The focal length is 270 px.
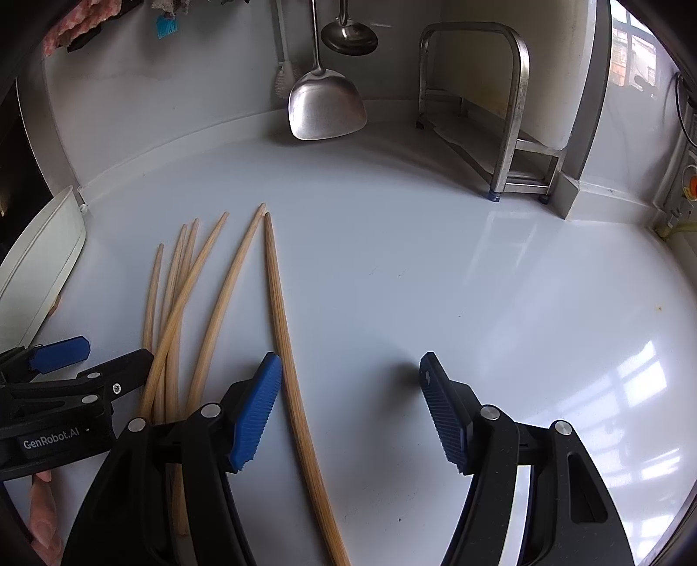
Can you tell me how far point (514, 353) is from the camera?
0.123 m

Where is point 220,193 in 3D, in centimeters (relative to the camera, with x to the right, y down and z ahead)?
(-13.3, -10.7, 24.0)

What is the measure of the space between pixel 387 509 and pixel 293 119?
1.184 ft

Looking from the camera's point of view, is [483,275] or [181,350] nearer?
[181,350]

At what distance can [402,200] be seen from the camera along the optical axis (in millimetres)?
208

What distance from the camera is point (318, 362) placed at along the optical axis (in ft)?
0.422

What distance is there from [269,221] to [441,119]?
285 mm

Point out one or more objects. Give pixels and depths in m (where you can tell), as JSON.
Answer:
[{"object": "steel rack", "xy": [509, 109], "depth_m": 0.140}, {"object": "metal spatula", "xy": [324, 109], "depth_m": 0.262}, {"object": "white container", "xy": [39, 270]}, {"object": "ladle", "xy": [348, 37]}]

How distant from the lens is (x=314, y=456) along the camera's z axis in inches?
3.95

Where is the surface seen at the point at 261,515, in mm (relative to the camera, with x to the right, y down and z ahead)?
(-38, 95, 83)

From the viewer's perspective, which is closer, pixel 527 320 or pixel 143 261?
pixel 527 320

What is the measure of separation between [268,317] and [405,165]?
0.207 m

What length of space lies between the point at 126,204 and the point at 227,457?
39.4cm

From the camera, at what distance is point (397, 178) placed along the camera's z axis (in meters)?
0.232

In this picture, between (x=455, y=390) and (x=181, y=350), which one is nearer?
(x=455, y=390)

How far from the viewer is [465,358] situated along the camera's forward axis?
0.125 meters

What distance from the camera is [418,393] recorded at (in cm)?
11.6

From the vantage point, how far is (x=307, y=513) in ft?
0.278
